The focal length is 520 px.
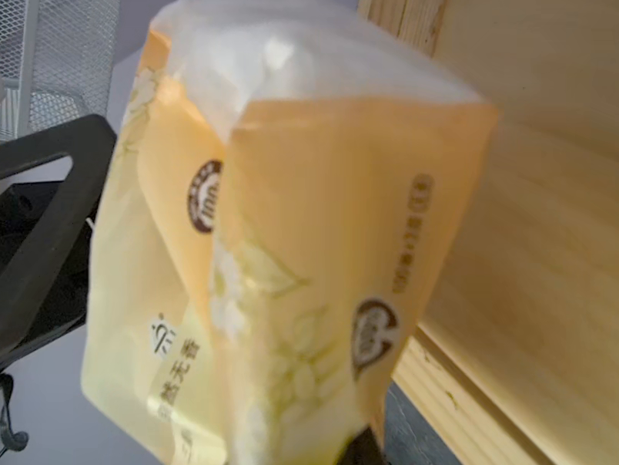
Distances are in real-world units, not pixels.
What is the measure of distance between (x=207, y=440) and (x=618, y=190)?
10.2 centimetres

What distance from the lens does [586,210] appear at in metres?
0.128

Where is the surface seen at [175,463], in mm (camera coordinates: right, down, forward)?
(-22, 35, 91)

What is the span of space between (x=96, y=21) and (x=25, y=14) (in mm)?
47

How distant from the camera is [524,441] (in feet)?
0.487

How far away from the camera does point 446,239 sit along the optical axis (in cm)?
8.2

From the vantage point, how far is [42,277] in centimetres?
16.3

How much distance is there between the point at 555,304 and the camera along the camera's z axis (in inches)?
5.37

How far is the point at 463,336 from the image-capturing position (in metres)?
0.164

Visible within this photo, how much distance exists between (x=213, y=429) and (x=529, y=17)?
0.127m

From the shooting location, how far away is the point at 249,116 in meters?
0.068

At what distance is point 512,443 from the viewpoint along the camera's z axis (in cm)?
14.8

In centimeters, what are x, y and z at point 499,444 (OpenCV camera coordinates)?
(5.2, 5.2, 15.2)

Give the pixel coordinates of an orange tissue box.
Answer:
[301,229]
